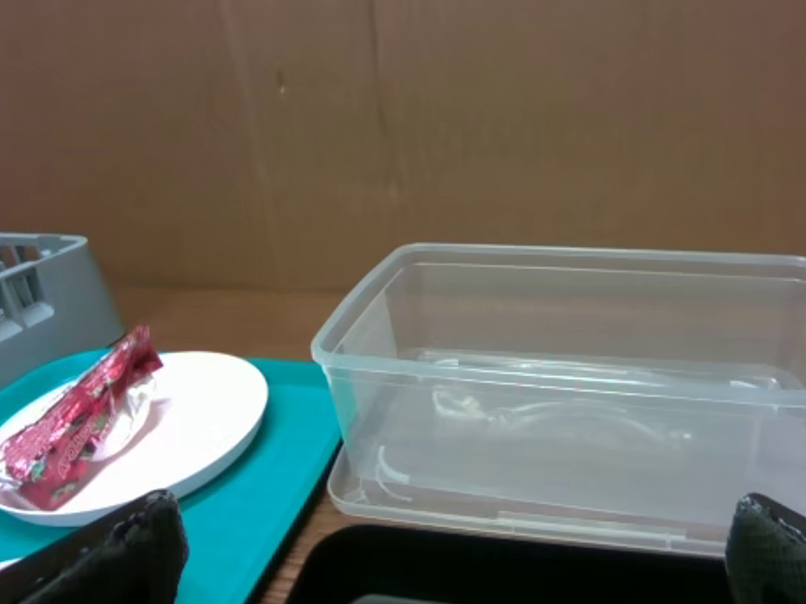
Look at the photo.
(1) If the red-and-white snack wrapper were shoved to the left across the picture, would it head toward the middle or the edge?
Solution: the edge
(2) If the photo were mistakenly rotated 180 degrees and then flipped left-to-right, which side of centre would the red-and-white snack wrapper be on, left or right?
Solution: left
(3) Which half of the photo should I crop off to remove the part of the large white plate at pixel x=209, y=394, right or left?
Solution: left
